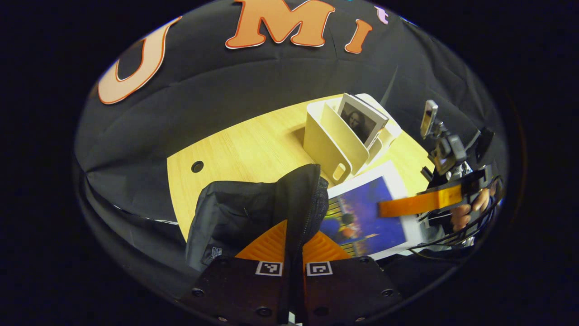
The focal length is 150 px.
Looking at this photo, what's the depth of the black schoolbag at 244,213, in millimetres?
308 millimetres

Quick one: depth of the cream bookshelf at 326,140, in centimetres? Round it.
39 centimetres

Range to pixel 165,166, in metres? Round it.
0.49 metres

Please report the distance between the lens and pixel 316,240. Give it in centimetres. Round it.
10 centimetres

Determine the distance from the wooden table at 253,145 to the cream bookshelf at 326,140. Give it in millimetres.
286 millimetres

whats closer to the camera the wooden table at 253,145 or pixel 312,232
Pixel 312,232

